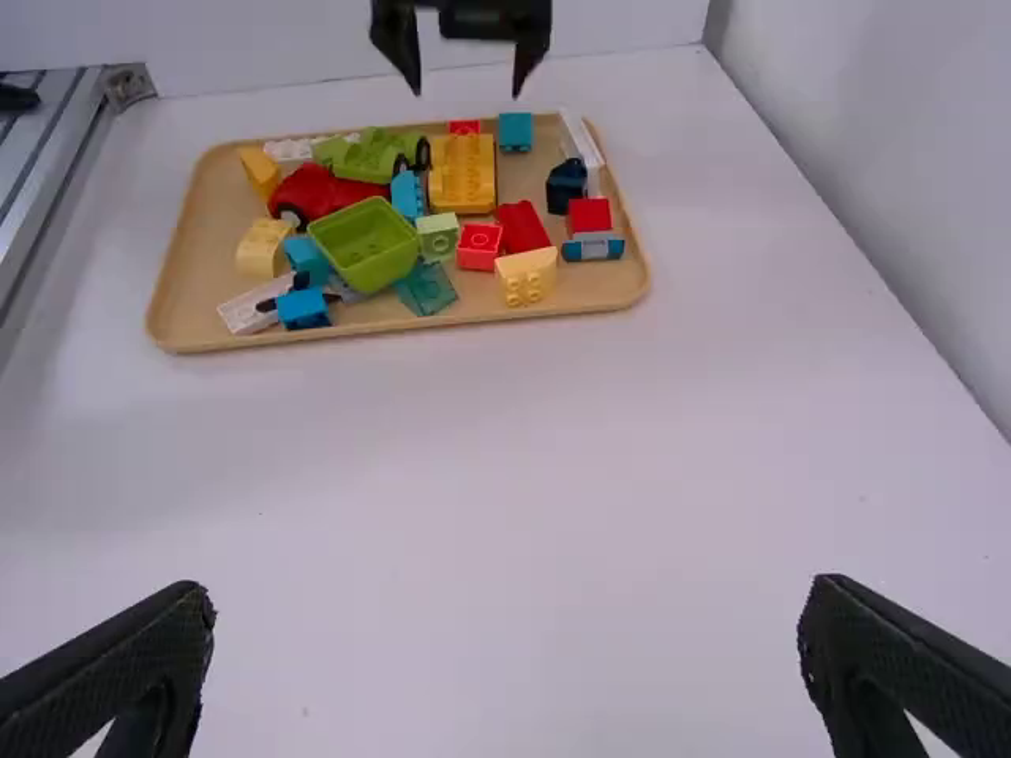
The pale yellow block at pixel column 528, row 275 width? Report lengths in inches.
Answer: 1.7 inches
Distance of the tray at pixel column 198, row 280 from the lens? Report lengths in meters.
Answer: 0.493 meters
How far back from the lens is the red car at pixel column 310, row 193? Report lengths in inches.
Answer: 20.2 inches
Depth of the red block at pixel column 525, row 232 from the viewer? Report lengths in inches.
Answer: 19.1 inches
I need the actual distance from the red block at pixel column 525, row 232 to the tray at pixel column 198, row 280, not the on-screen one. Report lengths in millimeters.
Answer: 264 millimeters
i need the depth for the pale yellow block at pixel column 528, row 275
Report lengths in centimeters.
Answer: 45.0 centimeters
